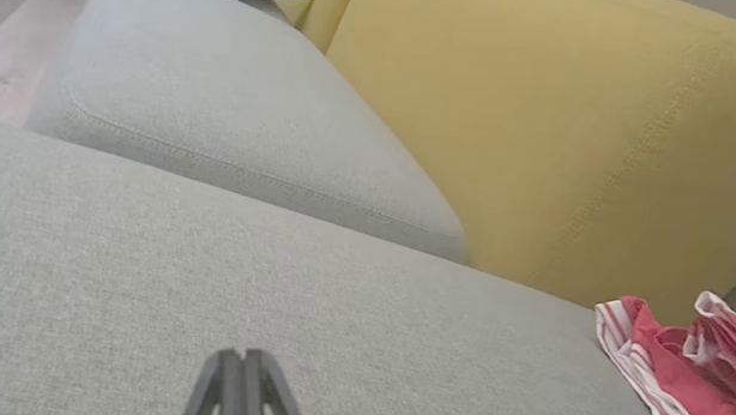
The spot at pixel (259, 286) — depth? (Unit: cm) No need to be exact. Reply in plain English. Roughly 34 cm.
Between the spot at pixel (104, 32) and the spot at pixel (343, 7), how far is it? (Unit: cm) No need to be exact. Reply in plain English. Straight line: 100 cm.
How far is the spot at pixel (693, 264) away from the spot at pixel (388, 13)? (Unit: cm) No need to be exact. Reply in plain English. approx 87 cm
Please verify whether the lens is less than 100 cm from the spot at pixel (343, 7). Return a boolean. false
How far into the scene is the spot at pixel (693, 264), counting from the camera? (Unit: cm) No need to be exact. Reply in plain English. 82 cm, roughly.
